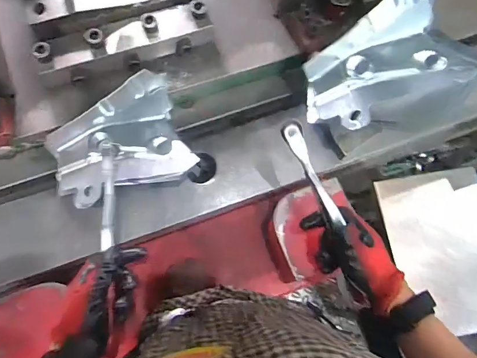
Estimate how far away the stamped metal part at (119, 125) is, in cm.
55.5
